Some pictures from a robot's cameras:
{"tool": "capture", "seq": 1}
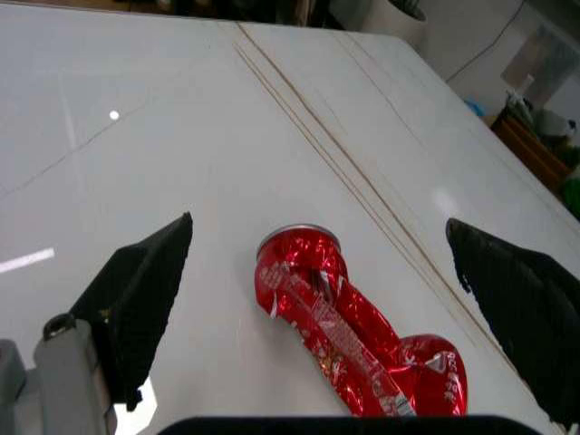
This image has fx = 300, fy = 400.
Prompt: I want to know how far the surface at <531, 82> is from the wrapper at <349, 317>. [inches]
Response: 60.9

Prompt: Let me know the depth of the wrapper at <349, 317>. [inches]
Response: 6.7

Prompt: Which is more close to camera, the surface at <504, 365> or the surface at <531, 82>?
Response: surface at <504, 365>

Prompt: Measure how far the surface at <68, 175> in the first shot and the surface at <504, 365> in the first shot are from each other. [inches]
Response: 13.6

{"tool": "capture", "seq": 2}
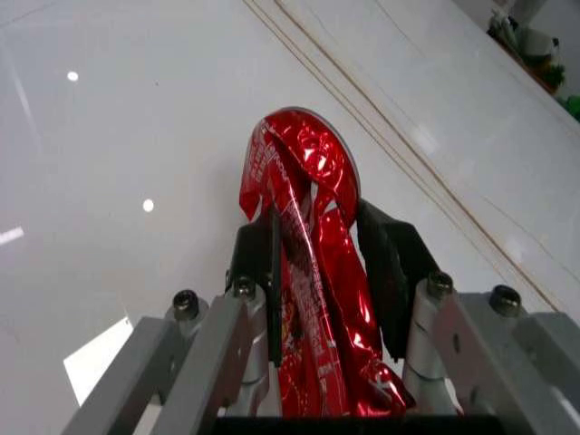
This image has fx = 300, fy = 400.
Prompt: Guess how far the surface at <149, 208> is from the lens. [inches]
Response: 5.1

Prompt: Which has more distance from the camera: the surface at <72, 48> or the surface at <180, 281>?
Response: surface at <72, 48>

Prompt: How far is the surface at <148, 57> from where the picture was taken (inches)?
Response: 6.7

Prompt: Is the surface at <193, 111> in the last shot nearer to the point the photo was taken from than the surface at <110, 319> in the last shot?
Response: no

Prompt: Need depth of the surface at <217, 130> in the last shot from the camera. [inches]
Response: 6.4

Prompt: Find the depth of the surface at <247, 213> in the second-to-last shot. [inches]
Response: 9.0

